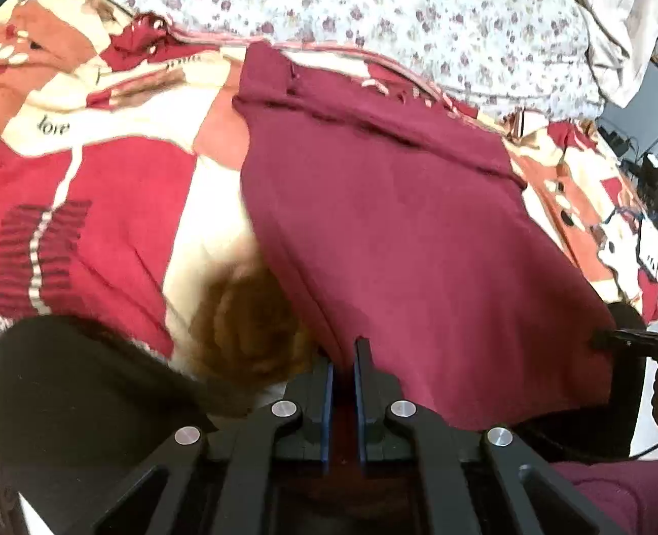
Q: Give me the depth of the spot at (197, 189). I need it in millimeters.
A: 224 mm.
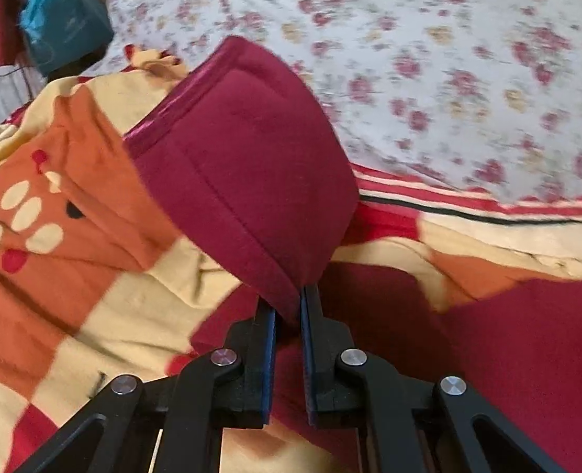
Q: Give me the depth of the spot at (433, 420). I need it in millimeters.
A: 65 mm.
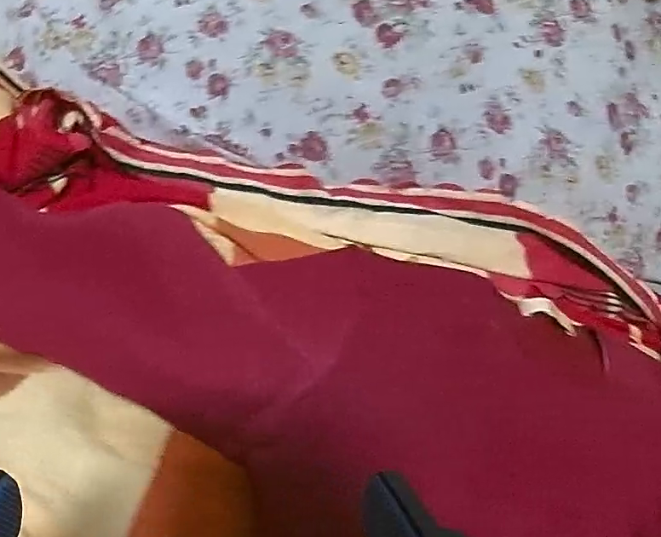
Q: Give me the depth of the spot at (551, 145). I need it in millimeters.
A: 441 mm.
